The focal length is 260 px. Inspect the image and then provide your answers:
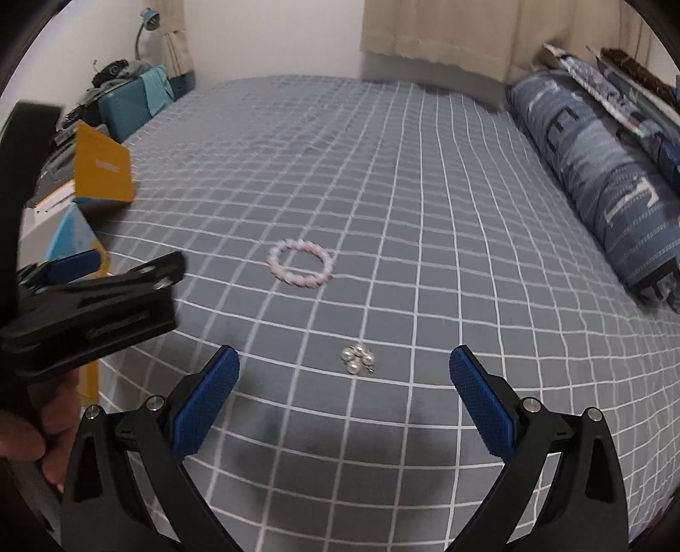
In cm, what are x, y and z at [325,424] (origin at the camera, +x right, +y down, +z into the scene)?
(-1.7, 11.9, 18.7)

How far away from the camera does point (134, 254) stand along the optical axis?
0.288 metres

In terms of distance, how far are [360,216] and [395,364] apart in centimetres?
21.4

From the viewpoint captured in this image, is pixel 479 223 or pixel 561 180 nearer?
pixel 479 223

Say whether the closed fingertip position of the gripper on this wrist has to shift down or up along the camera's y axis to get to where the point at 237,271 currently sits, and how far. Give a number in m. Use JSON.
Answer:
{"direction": "up", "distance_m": 0.042}

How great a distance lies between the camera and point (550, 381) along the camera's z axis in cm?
20.3

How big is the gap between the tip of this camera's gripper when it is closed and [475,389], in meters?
0.066

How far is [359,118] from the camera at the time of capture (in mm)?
638

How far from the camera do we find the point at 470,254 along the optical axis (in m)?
0.324

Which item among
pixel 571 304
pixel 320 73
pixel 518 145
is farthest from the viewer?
pixel 320 73

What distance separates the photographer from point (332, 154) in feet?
1.616

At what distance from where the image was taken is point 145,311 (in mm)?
83

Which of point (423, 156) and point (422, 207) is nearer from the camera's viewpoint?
point (422, 207)

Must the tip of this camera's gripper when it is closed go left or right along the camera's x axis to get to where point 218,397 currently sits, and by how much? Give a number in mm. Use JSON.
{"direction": "left", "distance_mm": 51}

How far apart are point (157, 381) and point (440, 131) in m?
0.798

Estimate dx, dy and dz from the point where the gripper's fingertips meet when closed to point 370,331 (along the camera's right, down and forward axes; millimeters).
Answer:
(21, 15, 115)

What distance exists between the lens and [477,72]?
602mm

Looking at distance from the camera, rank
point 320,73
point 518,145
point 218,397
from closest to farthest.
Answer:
1. point 218,397
2. point 518,145
3. point 320,73

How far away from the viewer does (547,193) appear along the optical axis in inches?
18.95

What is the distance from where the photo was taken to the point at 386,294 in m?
0.274

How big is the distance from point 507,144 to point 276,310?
2.596 feet

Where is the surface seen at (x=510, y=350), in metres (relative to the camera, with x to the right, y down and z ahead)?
(0.172, 0.078, 0.230)

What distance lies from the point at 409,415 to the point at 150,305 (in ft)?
0.660

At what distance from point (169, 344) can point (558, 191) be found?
0.849m

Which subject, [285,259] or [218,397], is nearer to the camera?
[218,397]

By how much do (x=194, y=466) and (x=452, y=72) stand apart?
4.018 feet

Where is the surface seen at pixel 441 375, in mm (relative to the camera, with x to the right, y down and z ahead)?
(86, 90, 217)
